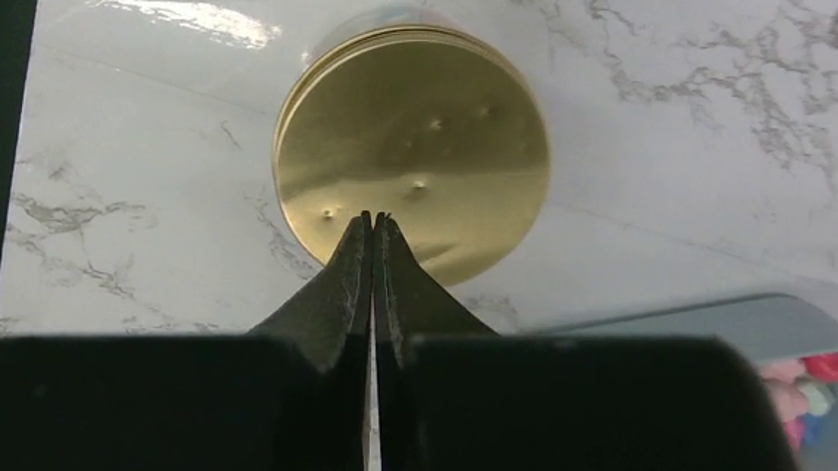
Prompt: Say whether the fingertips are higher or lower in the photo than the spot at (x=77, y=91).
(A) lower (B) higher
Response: (A) lower

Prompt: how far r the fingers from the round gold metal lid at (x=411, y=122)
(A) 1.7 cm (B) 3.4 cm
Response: (B) 3.4 cm

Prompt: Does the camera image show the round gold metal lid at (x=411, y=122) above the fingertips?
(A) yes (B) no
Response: (A) yes

